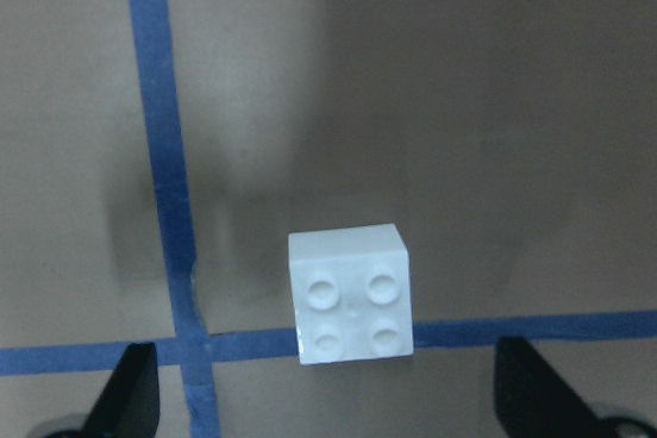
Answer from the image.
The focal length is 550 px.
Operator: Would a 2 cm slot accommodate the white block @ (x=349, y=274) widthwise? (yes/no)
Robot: no
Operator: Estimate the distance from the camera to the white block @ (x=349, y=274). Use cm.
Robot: around 14.8 cm
